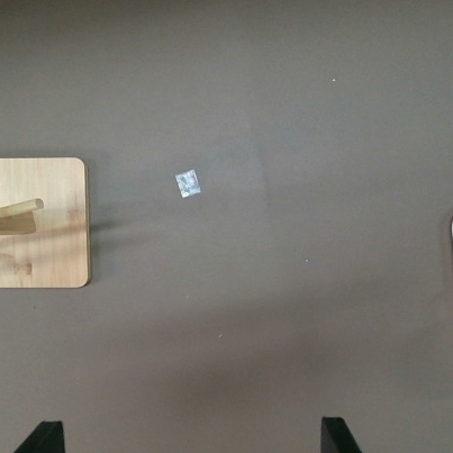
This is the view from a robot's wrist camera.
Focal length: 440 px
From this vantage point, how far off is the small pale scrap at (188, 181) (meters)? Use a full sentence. The small pale scrap at (188, 181) has a depth from the camera of 0.532 metres.
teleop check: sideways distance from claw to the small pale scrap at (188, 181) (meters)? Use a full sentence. The left/right displacement of the small pale scrap at (188, 181) relative to the tool tip is 0.032 metres to the left.
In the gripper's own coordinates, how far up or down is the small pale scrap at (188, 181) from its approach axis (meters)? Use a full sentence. According to the wrist camera, the small pale scrap at (188, 181) sits relative to the claw's center line at 0.131 metres up.
